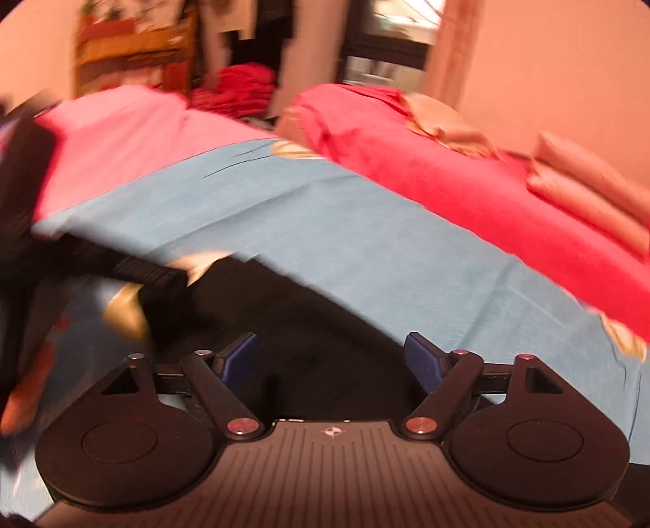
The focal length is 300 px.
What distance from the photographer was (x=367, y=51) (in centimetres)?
159.7

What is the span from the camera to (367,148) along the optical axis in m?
0.871

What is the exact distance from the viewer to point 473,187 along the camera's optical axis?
28.50 inches

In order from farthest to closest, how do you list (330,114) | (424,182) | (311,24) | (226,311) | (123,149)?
1. (311,24)
2. (330,114)
3. (424,182)
4. (123,149)
5. (226,311)

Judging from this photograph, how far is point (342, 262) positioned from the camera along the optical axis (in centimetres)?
30.8

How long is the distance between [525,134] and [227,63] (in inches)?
77.75

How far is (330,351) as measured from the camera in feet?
0.718

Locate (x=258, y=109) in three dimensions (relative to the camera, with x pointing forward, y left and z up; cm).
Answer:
(190.6, 50.5, 109.7)

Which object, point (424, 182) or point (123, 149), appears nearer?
point (123, 149)

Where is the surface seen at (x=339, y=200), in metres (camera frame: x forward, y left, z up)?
(0.391, -0.012, 0.083)

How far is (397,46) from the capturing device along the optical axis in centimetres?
145.3

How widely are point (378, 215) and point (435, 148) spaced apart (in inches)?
24.53

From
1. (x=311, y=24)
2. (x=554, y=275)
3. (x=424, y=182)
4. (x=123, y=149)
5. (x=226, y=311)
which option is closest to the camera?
(x=226, y=311)

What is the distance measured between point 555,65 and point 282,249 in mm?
1431

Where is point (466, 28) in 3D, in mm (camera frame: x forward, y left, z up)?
(1004, -647, 1119)

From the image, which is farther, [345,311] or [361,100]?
[361,100]

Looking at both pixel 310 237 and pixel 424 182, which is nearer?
pixel 310 237

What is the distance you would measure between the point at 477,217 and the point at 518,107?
814 mm

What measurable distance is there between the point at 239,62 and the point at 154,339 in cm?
220.9

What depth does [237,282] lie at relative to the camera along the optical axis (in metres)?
0.261

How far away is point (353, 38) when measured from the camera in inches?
63.20

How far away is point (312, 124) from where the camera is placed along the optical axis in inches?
37.92

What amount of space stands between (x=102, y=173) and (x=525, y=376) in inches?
22.19
